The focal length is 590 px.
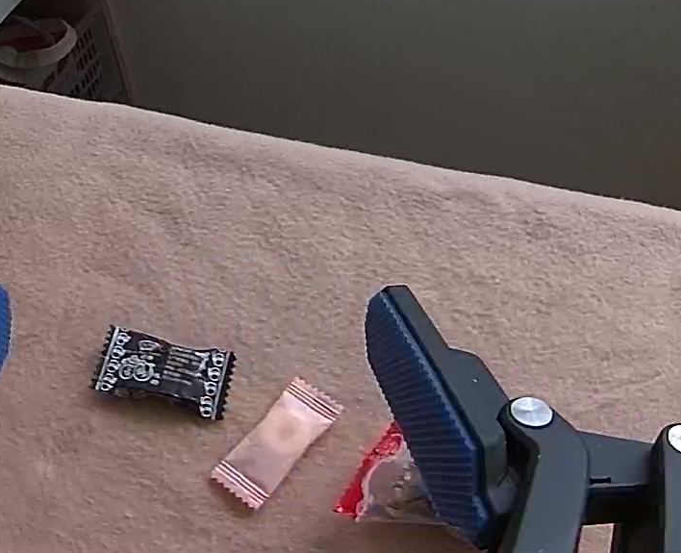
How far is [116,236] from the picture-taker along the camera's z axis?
24.9cm

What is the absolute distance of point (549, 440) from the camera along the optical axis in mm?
81

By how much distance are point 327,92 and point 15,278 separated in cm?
64.9

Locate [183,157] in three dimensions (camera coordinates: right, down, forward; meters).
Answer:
(-0.075, -0.057, 0.272)

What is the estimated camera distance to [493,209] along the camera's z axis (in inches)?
10.47

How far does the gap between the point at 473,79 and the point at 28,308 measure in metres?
0.657

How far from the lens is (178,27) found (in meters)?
0.757

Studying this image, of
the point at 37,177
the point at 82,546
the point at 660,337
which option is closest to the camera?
the point at 82,546

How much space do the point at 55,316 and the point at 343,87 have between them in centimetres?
64.8

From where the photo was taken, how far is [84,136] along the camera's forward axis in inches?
10.82

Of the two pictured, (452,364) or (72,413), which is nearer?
(452,364)

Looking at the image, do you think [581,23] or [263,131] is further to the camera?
[263,131]

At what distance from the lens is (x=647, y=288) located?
25.0 centimetres

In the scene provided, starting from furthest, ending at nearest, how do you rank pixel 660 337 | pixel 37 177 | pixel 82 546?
pixel 37 177
pixel 660 337
pixel 82 546

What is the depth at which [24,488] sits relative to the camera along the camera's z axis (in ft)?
0.632

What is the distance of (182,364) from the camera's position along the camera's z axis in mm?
215

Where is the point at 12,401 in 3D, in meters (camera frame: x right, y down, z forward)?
(-0.125, 0.056, 0.208)

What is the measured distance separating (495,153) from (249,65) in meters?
0.385

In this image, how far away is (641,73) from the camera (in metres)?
0.675

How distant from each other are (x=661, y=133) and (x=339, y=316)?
718 millimetres

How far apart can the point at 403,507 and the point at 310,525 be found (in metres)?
0.035

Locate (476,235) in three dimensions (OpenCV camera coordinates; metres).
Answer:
(0.061, -0.016, 0.260)

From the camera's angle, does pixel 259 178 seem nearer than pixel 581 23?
Yes
